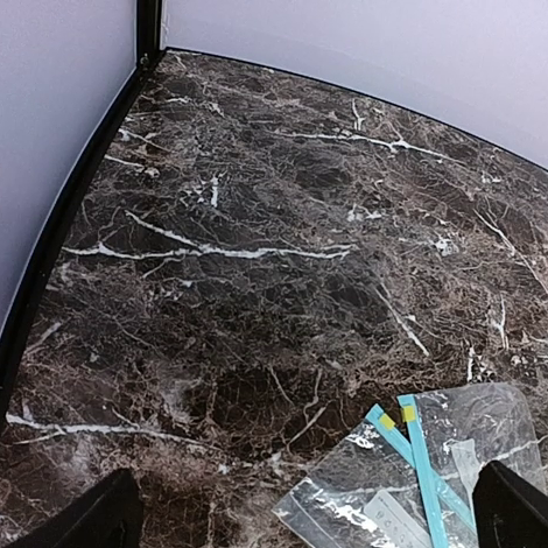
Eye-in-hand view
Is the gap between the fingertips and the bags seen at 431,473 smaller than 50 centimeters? Yes.
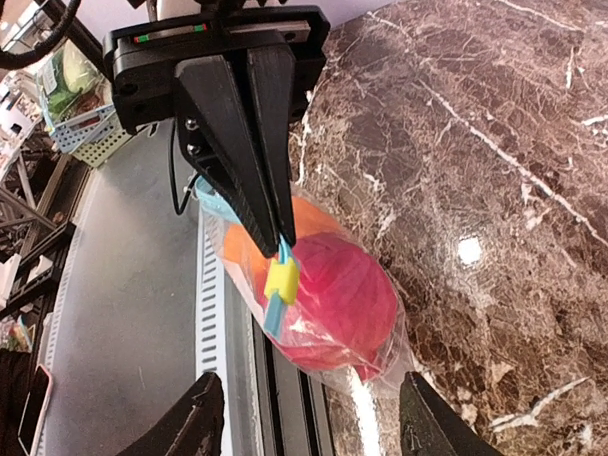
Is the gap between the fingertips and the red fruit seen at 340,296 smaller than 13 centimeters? Yes.
